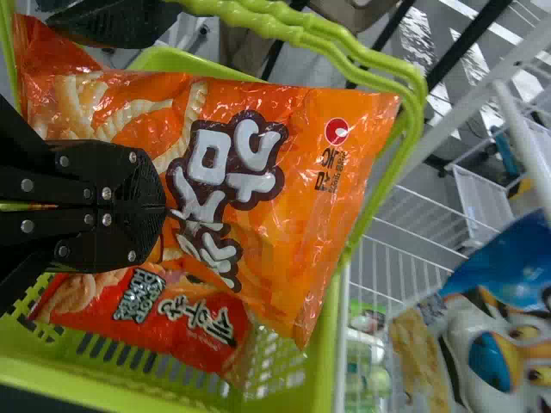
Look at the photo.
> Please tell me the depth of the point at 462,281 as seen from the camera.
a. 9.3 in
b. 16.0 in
b
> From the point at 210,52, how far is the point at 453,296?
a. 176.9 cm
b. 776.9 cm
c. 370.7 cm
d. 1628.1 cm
a
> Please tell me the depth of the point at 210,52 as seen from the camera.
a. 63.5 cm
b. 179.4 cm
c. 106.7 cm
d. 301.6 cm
b
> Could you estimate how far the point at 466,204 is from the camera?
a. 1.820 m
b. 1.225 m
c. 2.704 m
a
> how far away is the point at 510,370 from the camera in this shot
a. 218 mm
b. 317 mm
b
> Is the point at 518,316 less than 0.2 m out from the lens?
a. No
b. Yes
a
